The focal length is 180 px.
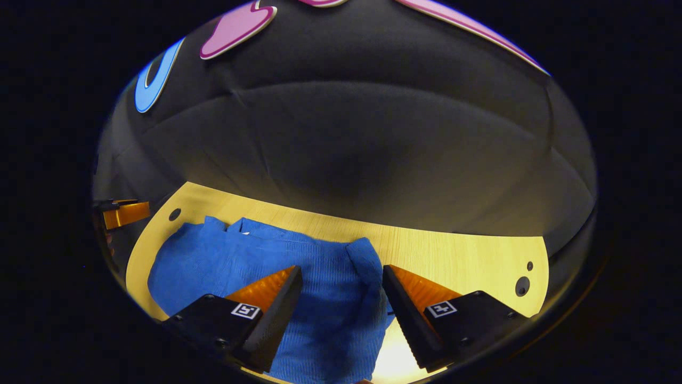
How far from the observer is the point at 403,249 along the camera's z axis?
0.805 feet

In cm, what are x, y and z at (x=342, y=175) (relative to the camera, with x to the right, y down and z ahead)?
(0.1, -3.0, 21.5)

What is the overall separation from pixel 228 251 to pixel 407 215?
12.45 inches

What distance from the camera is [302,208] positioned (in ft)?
1.033

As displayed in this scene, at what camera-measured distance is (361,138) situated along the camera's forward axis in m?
0.161

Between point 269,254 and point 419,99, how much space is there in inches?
11.69

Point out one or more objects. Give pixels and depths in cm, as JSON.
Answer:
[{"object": "table", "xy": [458, 261], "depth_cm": 21.2}]

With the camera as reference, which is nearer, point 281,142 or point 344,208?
point 281,142

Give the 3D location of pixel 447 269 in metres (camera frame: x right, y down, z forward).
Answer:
(0.164, 0.128, 0.206)

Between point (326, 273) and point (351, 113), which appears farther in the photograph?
point (326, 273)

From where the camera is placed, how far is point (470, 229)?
0.798 feet

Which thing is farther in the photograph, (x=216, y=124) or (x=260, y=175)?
(x=260, y=175)

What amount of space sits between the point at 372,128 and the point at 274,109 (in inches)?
4.17

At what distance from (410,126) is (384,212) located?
158 mm

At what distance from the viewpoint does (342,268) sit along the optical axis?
22.6 cm

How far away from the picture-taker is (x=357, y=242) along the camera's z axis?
0.814 ft

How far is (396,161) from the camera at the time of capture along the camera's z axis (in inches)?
6.87

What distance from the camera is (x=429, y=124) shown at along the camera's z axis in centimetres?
12.5
